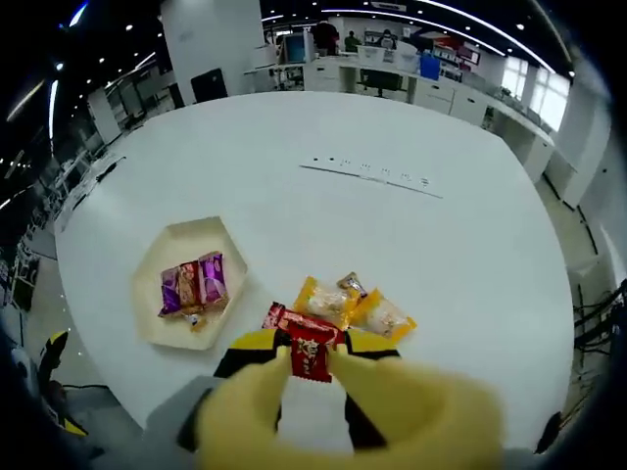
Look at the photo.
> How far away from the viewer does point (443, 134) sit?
50.1 cm
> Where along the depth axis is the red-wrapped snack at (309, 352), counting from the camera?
10.8 cm
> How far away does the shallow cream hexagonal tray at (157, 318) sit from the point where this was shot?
22.4 cm
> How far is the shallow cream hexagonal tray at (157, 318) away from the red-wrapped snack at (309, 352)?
26.0 cm
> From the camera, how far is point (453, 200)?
33.2 cm
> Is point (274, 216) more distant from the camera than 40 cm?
no
